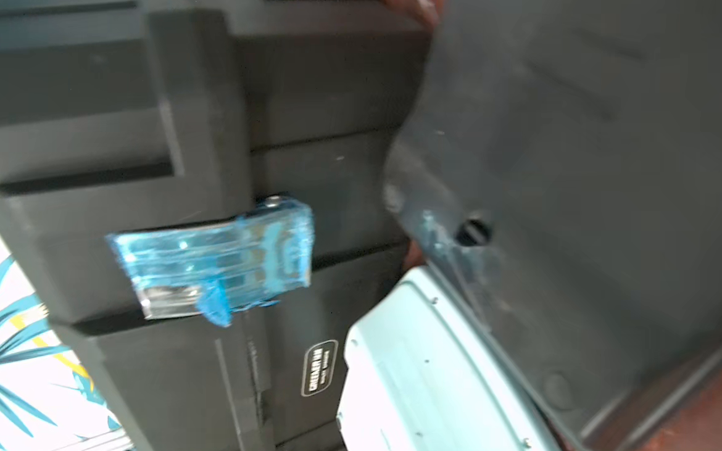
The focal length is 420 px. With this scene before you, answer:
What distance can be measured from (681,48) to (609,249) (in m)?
0.04

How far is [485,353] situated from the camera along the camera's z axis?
179 millimetres

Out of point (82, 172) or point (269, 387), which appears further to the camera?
point (269, 387)

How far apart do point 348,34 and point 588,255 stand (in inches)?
4.31

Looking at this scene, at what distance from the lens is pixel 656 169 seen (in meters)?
0.09

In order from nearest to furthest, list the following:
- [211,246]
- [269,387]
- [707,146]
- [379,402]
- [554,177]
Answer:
[707,146] < [554,177] < [211,246] < [379,402] < [269,387]

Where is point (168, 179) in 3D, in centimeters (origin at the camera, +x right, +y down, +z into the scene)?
(-6.4, -1.4, 13.8)

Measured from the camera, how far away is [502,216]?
0.13 metres

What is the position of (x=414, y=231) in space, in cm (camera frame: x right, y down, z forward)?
(2.0, 0.3, 15.9)

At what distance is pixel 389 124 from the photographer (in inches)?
6.98

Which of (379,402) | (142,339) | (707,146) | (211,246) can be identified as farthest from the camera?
(379,402)

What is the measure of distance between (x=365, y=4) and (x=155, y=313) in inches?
6.29

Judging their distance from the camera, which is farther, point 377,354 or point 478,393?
point 377,354

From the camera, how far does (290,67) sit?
0.15 m

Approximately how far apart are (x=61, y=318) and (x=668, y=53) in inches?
8.66

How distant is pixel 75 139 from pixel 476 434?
176 millimetres

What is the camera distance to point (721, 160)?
0.08 m

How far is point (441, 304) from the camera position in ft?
0.66

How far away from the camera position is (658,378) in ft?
0.30

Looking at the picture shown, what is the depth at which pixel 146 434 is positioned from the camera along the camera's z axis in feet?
0.80

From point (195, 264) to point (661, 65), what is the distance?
0.15 meters

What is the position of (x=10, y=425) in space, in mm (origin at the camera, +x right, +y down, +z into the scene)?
(-609, 324, 685)

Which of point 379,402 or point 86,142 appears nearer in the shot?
point 86,142
